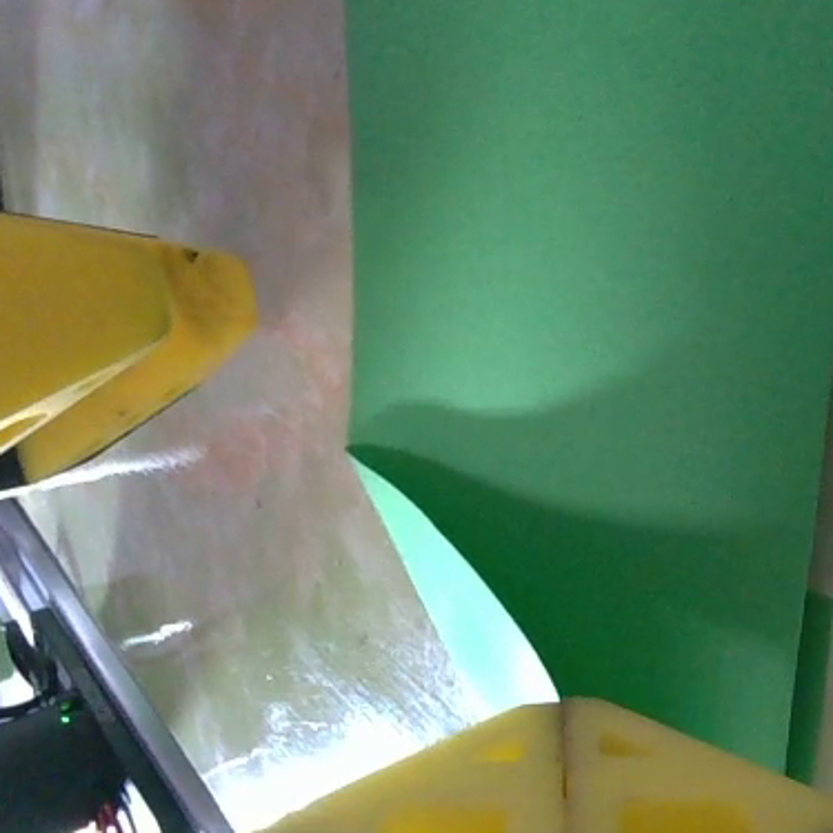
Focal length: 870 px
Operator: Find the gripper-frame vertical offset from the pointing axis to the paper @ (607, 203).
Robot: up 0.045 m
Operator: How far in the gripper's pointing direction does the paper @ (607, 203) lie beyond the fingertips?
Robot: 0.059 m
